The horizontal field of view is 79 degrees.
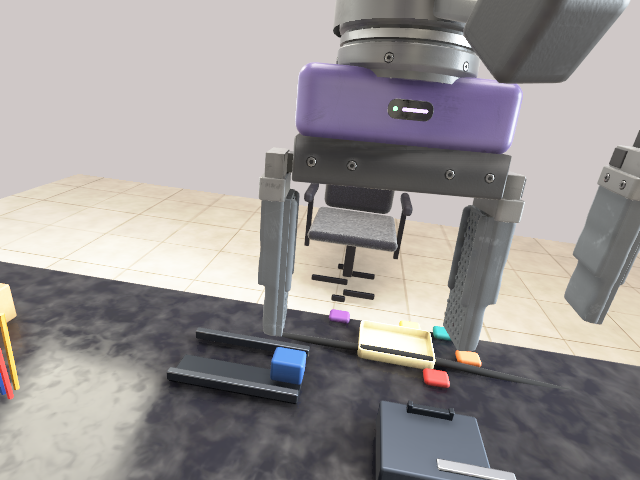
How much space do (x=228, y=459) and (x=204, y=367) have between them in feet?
0.650

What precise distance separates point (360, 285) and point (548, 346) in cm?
113.8

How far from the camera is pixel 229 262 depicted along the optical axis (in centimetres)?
272.6

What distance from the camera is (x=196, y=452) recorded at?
59.0 centimetres

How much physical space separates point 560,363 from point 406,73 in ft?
3.108

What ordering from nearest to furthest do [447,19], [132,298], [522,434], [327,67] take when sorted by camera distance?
1. [447,19]
2. [327,67]
3. [522,434]
4. [132,298]

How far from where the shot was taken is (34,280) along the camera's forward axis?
38.06 inches

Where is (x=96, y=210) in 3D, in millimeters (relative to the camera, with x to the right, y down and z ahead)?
(-1920, -253, 3345)

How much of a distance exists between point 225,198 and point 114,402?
345.5 cm

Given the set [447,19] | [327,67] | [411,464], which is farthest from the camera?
[411,464]

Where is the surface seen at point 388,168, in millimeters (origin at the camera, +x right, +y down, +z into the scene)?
(30, -31, 170)

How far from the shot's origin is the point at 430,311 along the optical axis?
2406 mm

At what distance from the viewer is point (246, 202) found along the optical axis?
393.6 centimetres

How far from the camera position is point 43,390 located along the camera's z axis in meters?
0.666

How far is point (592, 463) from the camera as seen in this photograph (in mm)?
643

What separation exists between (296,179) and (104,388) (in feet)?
2.269

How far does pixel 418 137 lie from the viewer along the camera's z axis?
166mm

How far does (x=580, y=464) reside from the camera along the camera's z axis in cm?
63.9

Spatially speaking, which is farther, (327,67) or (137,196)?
(137,196)

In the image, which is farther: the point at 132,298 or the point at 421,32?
the point at 132,298

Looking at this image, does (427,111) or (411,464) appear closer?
(427,111)

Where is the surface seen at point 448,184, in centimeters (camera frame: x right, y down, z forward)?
(5.7, -2.5, 17.2)

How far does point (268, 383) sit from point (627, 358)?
2347 mm
